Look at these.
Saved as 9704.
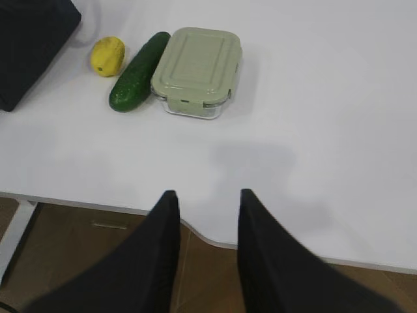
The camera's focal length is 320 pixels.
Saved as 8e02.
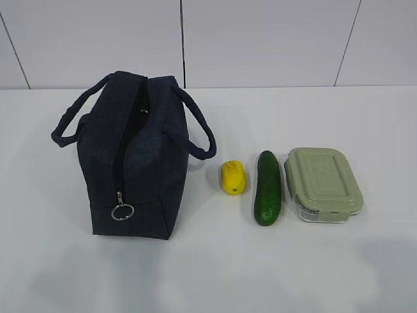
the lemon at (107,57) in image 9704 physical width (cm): 5.0
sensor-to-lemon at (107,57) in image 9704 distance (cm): 46.6
